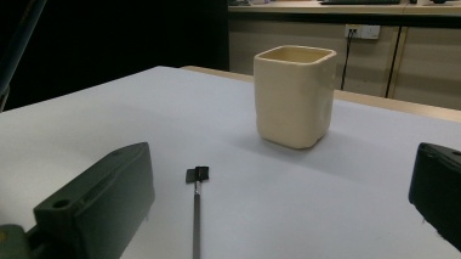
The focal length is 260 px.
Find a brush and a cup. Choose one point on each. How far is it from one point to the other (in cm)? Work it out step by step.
Brush: at (197, 219), depth ≈ 23.8 cm
Cup: at (294, 97), depth ≈ 29.3 cm
Difference in the image plane ≈ 15.1 cm
Depth difference = 29.3 − 23.8 = 5.5 cm
Total distance = √(difference in the image plane² + depth difference²) = √(15.1² + 5.5²) = 16.1 cm
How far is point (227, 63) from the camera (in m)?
1.56
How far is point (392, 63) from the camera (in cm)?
136.9
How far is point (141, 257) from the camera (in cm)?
20.8
